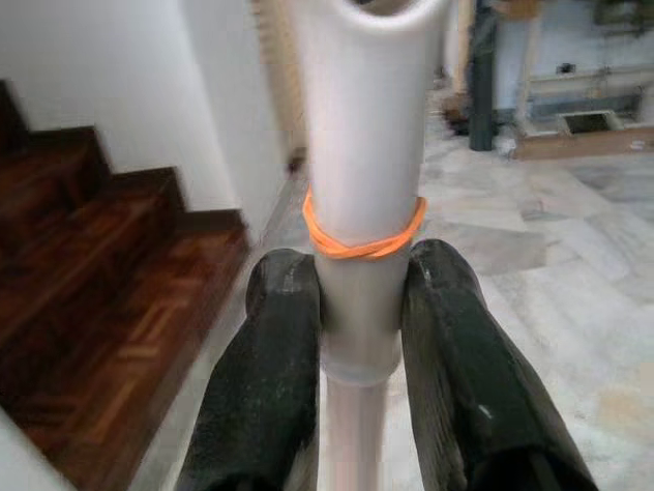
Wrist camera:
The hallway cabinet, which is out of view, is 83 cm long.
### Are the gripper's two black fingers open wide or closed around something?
Closed around something.

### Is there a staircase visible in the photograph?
Yes, there is.

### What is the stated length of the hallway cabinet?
The hallway cabinet is stated to be 83 cm long.

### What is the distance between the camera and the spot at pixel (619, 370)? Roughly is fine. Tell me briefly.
Looks like 0.91 metres.

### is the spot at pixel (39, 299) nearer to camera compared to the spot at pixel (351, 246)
Nope

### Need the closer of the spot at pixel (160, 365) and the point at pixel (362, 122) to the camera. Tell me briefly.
The point at pixel (362, 122) is nearer.

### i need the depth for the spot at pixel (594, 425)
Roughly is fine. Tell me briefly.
Its depth is about 0.83 metres.

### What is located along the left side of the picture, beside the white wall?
It is a flight of dark brown wooden stairs.

